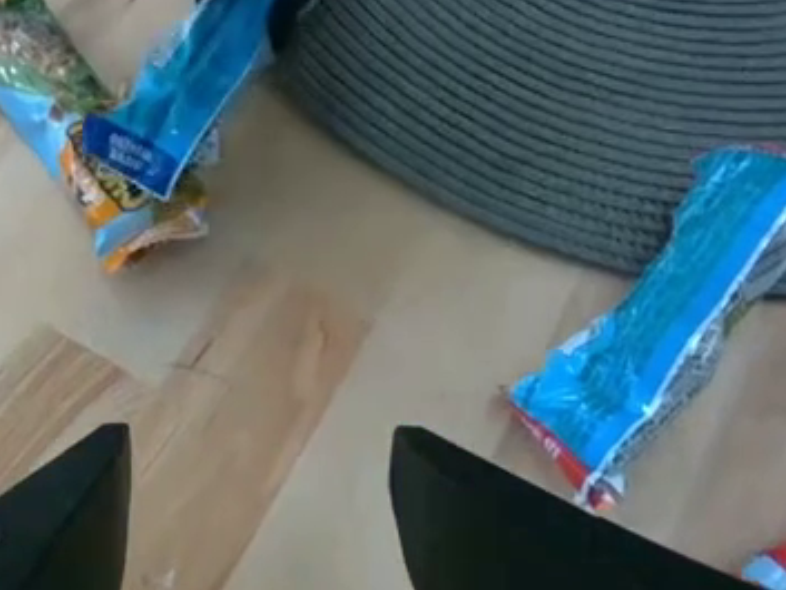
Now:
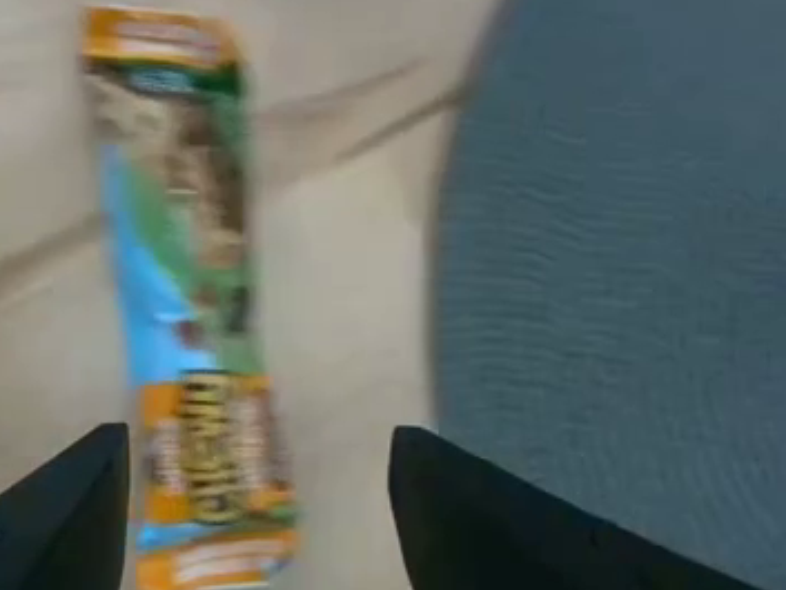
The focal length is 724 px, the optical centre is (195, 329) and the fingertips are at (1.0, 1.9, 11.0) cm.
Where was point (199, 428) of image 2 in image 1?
[90, 156]
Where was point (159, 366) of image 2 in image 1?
[53, 142]
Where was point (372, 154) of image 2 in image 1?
out of view
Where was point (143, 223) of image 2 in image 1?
[5, 77]
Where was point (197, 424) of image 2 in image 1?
[87, 155]
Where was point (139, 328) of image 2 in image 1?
[33, 134]
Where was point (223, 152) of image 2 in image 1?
[39, 24]
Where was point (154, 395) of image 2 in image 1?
[59, 160]
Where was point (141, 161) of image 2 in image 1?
out of view
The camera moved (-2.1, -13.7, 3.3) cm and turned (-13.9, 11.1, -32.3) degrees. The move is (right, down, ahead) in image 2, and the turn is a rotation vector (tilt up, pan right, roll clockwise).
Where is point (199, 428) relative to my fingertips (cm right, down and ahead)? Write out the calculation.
Same point in image 1: (90, 156)
Lens distortion: small
Corrected for the turn = (90, 156) rotated by (13.9, -11.1, 32.3) degrees = (109, -123)
Disparity in y = -123 - 428 = -551 px
Pixels from centre = -123 - 329 = -452 px
Depth = (focal length × move down - pixels from centre × move ahead) / disparity = (724 × (-13.7) - (-452) × 3.3) / (-551) = (-9918.8 - (-1491.6)) / (-551) = -8427.2 / (-551) = 15.3 cm
Right of the camera = (x - centre x) × depth / focal length = (199 - 195) × 15.3 / 724 = 0.1 cm
Down from the camera = (y - centre y) × depth / focal length = (428 - 329) × 15.3 / 724 = 2.1 cm
From the fingertips = (right, down, depth) - fingertips = (0.1, 2.1, 15.3) - (1.0, 1.9, 11.0) = (-0.9, 0.2, 4.3) cm
Between the fingers? no
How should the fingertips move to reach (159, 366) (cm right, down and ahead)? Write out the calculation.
Same point in image 1: (53, 142)
Lens distortion: small
Corrected for the turn = (53, 142) rotated by (13.9, -11.1, 32.3) degrees = (81, -167)
Disparity in y = -167 - 366 = -533 px
Pixels from centre = -167 - 329 = -496 px
Depth = (focal length × move down - pixels from centre × move ahead) / disparity = (724 × (-13.7) - (-496) × 3.3) / (-533) = (-9918.8 - (-1636.8)) / (-533) = -8282 / (-533) = 15.5 cm
Right of the camera = (x - centre x) × depth / focal length = (159 - 195) × 15.5 / 724 = -0.8 cm
Down from the camera = (y - centre y) × depth / focal length = (366 - 329) × 15.5 / 724 = 0.8 cm
From the fingertips = (right, down, depth) - fingertips = (-0.8, 0.8, 15.5) - (1.0, 1.9, 11.0) = (-1.8, -1.1, 4.5) cm
Between the fingers? no
